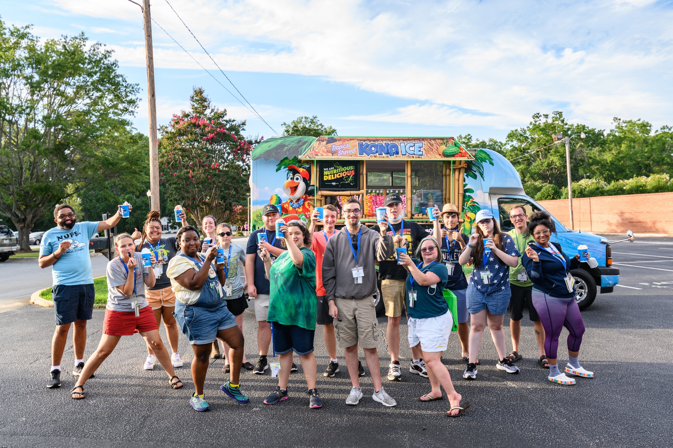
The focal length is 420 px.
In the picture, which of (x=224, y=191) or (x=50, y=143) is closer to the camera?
(x=224, y=191)

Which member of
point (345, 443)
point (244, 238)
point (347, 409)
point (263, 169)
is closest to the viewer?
point (345, 443)

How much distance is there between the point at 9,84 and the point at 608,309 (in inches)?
1065

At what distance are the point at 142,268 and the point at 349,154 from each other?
160 inches

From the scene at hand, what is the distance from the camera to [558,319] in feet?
14.4

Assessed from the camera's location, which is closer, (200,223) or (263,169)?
(263,169)

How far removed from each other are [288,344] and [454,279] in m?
2.03

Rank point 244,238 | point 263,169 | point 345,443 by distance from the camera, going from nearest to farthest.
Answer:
1. point 345,443
2. point 263,169
3. point 244,238

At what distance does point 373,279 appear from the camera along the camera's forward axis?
4.12 m

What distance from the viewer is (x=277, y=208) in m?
4.91

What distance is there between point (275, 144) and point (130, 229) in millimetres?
42660

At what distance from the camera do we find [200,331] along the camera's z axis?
3.79 m

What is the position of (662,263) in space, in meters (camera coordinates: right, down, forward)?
(10.64, 1.29, 13.77)

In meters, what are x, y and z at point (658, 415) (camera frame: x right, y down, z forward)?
(2.77, 1.64, 3.62)

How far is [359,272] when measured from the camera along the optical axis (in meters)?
3.97

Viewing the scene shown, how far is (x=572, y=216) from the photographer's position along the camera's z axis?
2825 centimetres

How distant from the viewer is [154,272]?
4719 mm

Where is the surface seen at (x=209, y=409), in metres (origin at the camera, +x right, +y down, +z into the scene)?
(-1.17, 1.72, 3.91)

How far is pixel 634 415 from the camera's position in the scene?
3643 mm

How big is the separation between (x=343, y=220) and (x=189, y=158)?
1088 centimetres

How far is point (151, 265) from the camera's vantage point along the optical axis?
452 cm

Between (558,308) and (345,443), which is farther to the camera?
(558,308)

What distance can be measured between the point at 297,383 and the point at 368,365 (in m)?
0.94
